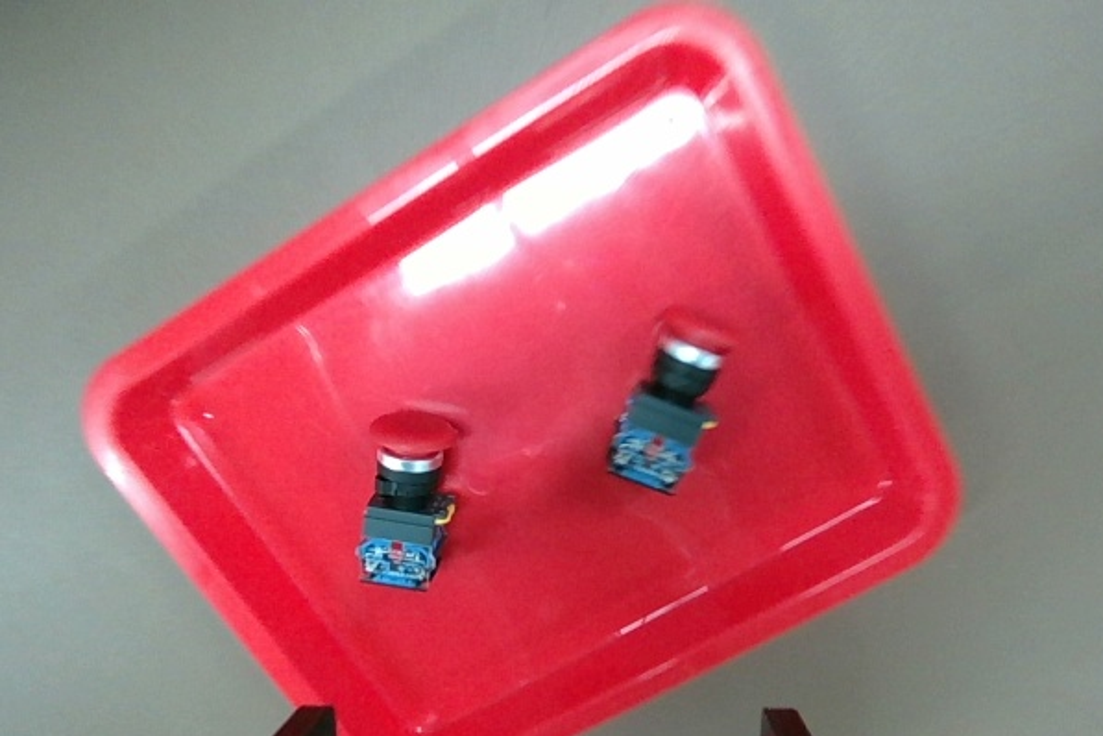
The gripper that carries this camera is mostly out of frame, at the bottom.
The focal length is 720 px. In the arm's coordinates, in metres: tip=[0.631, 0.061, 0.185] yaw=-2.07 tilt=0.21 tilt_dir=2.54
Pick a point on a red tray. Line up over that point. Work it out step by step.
Red tray: at (490, 287)
Spot straight below the gripper: (583, 463)
Error right in the image ~ -0.040 m
Error up in the image ~ 0.084 m
Image right, in the arm's axes = (cos(yaw), sin(yaw)) = (cos(-2.07), sin(-2.07)) = (-0.479, -0.878)
Image up, in the arm's axes = (-sin(yaw), cos(yaw)) = (0.878, -0.479)
Move = error right * image right + error up * image up = -0.040 * (-0.479, -0.878) + 0.084 * (0.878, -0.479) = (0.093, -0.005) m
Goal = tip + move = (0.631, 0.061) + (0.093, -0.005) = (0.724, 0.056) m
Length of the move = sqrt(0.093**2 + (-0.005)**2) = 0.093 m
Already lined up (within 0.02 m)? 0.093 >= 0.02, so no
